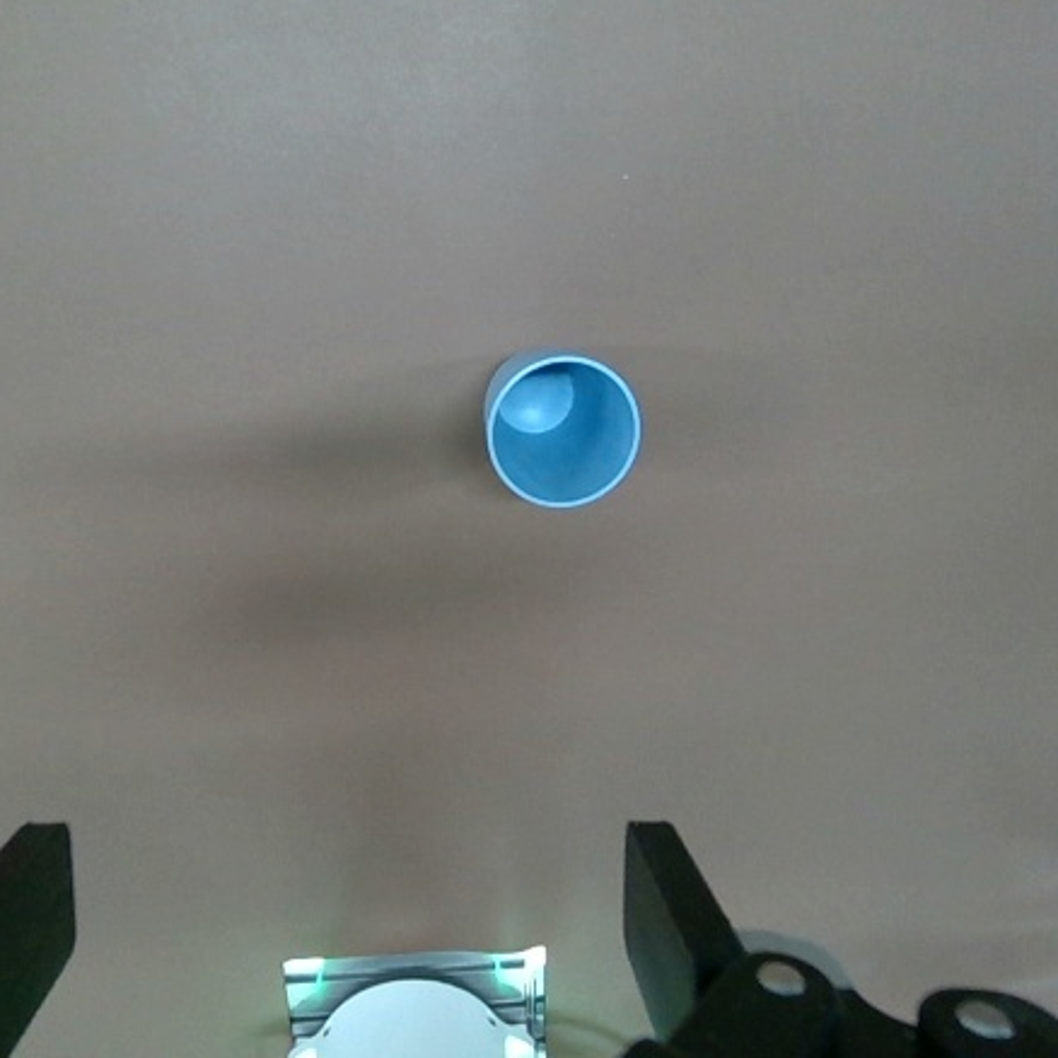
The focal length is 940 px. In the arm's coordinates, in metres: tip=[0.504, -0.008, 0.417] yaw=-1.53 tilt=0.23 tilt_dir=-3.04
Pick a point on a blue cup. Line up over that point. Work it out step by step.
Blue cup: at (561, 416)
Spot straight below the gripper: (382, 375)
Error right in the picture ≈ 0.108 m
Error up in the picture ≈ -0.025 m
Picture right, in the arm's axes = (cos(yaw), sin(yaw)) = (cos(-1.53), sin(-1.53)) = (0.041, -0.999)
Picture up, in the arm's axes = (-sin(yaw), cos(yaw)) = (0.999, 0.041)
Move = error right * picture right + error up * picture up = 0.108 * (0.041, -0.999) + (-0.025) * (0.999, 0.041) = (-0.021, -0.109) m
Target = tip + move = (0.504, -0.008) + (-0.021, -0.109) = (0.483, -0.117) m
Distance to move = sqrt((-0.021)^2 + (-0.109)^2) = 0.111 m
Lined up before moving (within 0.02 m)? 0.111 >= 0.02, so no
